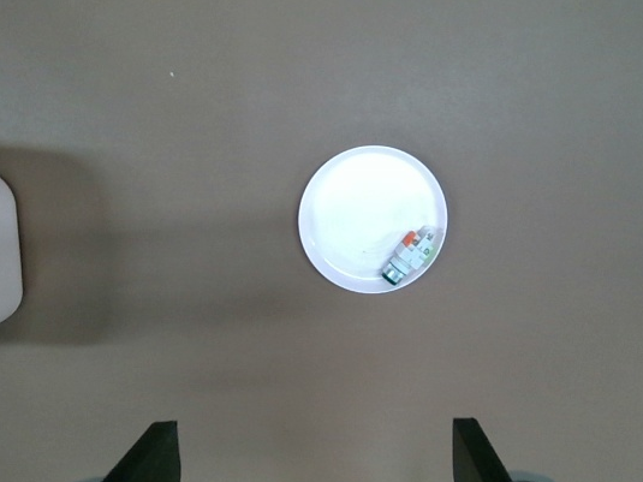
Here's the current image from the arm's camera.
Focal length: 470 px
pixel (554, 448) camera distance: 25.3 in
pixel (638, 22) observed depth: 21.3 in
far object pixel (387, 24) vs pixel (428, 440): Pixel (428, 440)
distance from pixel (428, 440) to pixel (554, 448): 7.3 in
depth reading for pixel (459, 230): 23.3 in
camera-to-pixel (552, 226) distance: 23.1 in
pixel (528, 311) z-depth: 23.9 in
measured distance pixel (638, 22) to pixel (459, 230): 12.7 in
